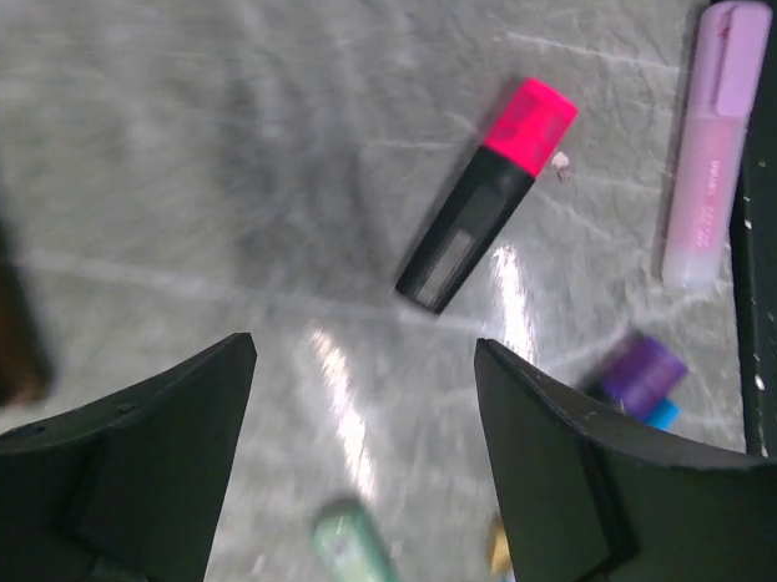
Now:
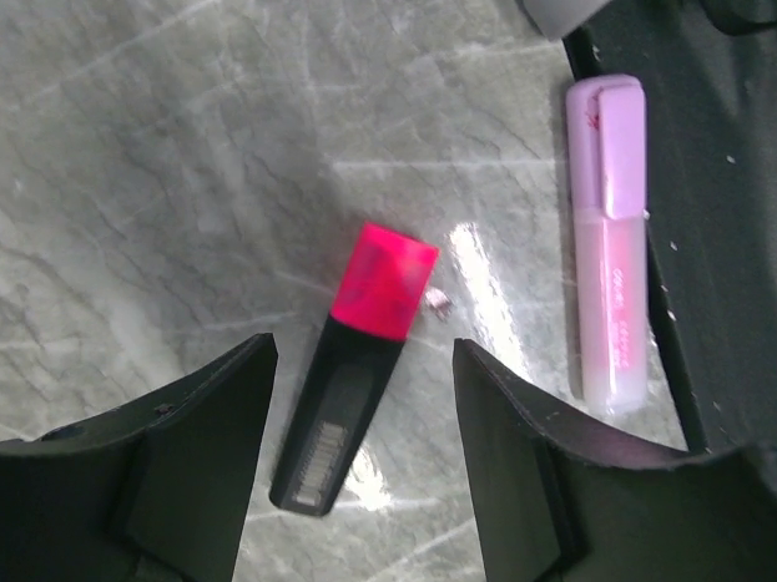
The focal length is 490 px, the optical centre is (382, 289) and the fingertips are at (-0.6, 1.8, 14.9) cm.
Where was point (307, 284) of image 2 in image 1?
[464, 125]
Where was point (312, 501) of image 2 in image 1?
[430, 297]
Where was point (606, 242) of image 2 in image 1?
[711, 136]
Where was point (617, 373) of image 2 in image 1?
[697, 253]
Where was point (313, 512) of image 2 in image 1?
[428, 309]
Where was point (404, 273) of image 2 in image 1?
[549, 123]
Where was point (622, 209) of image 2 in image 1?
[730, 109]
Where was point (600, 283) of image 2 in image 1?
[698, 171]
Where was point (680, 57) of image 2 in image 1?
out of view
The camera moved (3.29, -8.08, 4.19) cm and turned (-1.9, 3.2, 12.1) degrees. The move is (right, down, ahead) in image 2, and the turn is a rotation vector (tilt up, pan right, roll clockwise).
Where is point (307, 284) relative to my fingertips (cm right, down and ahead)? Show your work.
Match in image 1: (464, 125)
Lens distortion: small
Without the rotation = (464, 125) rotated by (1.9, -3.2, -12.1) degrees = (399, 97)
Disparity in y = 97 - 284 = -187 px
Pixels from centre = 97 - 289 = -192 px
Depth = (focal length * move down - pixels from centre * move ahead) / disparity = (490 * (-8.08) - (-192) * 4.19) / (-187) = (-3959.2 - (-804.48)) / (-187) = -3154.72 / (-187) = 16.9 cm
Right of the camera = (x - centre x) * depth / focal length = (307 - 382) * 16.9 / 490 = -2.6 cm
Down from the camera = (y - centre y) * depth / focal length = (284 - 289) * 16.9 / 490 = -0.2 cm
From the fingertips = (right, down, depth) - fingertips = (-2.6, -0.2, 16.9) - (-0.6, 1.8, 14.9) = (-2.0, -2.0, 2.0) cm
Between the fingers? no
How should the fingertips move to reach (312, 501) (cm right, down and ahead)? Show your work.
Match in image 1: (430, 297)
Lens distortion: small
Without the rotation = (430, 297) rotated by (1.9, -3.2, -12.1) degrees = (402, 274)
Disparity in y = 274 - 501 = -227 px
Pixels from centre = 274 - 289 = -15 px
Depth = (focal length * move down - pixels from centre * move ahead) / disparity = (490 * (-8.08) - (-15) * 4.19) / (-227) = (-3959.2 - (-62.85)) / (-227) = -3896.35 / (-227) = 17.2 cm
Right of the camera = (x - centre x) * depth / focal length = (312 - 382) * 17.2 / 490 = -2.5 cm
Down from the camera = (y - centre y) * depth / focal length = (501 - 289) * 17.2 / 490 = 7.4 cm
From the fingertips = (right, down, depth) - fingertips = (-2.5, 7.4, 17.2) - (-0.6, 1.8, 14.9) = (-1.9, 5.6, 2.3) cm
Between the fingers? no
